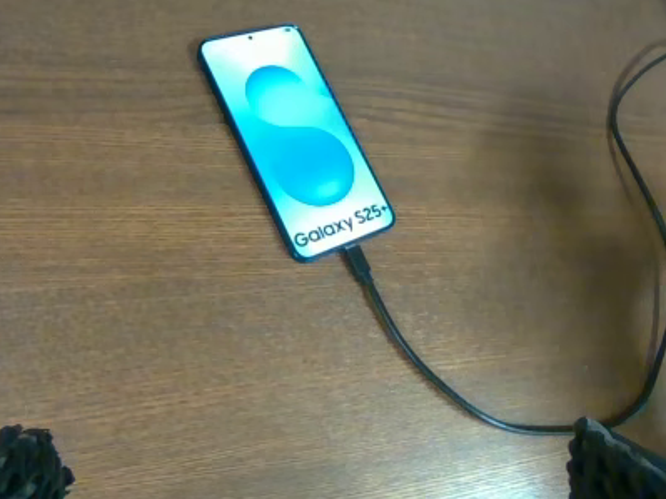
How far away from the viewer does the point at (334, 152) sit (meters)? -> 0.349
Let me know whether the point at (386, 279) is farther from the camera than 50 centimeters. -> no
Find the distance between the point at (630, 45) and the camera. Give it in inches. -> 20.7
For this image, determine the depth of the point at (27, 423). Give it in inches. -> 9.8
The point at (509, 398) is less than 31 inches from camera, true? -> yes
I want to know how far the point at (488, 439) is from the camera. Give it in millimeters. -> 333
